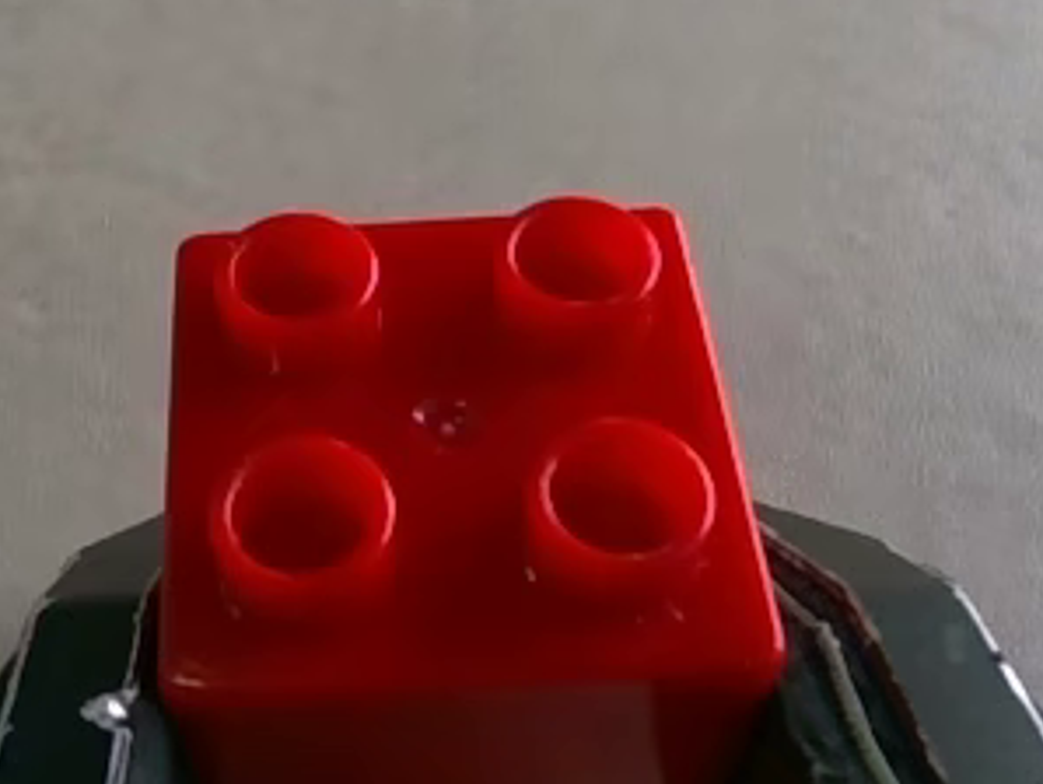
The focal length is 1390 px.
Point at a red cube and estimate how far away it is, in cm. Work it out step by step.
Position in the image: (460, 558)
Edge pixels: (166, 573), (756, 536)
Size in the image = sqrt((756 - 166)**2 + (573 - 536)**2) = 591 px
Real size ~ 3.1 cm
Depth = focal length * real size / size in the image = 1390 * 3.1 / 591 = 7.3 cm
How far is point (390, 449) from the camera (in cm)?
7.6
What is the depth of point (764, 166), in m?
0.143
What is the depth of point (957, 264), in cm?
13.3
